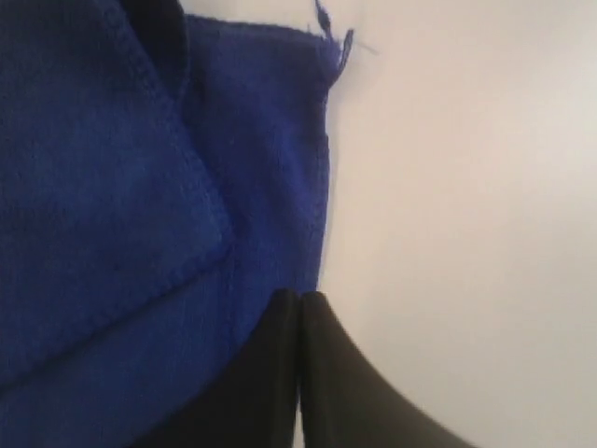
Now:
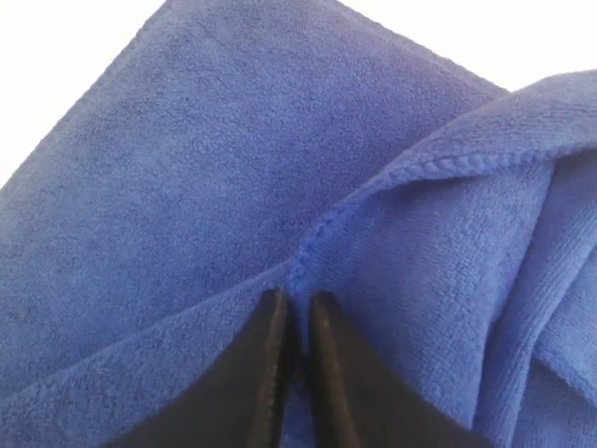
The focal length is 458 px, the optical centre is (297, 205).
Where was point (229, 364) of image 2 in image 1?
on the gripper
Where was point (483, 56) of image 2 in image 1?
out of view
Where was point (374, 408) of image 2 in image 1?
on the gripper
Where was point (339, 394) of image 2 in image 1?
on the gripper
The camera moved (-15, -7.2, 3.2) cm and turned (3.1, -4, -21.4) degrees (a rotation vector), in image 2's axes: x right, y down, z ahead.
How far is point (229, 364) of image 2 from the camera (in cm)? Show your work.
Match in image 1: it moves with the camera, so can't triangulate
Depth ≈ 8.1 cm
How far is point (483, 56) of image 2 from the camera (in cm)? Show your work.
Match in image 1: out of view, so can't triangulate
Depth ≈ 18.4 cm
